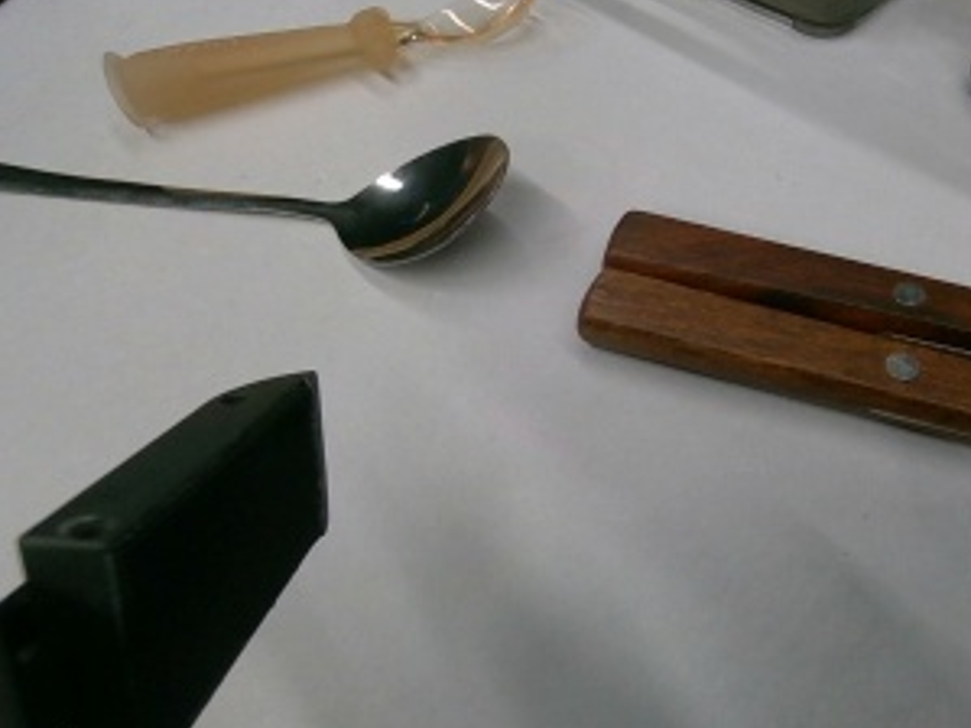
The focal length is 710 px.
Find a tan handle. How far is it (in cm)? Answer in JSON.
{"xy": [176, 82], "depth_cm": 19.6}
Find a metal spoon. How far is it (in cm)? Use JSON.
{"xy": [404, 216], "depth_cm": 15.5}
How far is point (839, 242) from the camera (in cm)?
15.6
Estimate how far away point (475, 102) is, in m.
0.20
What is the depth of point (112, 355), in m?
0.16
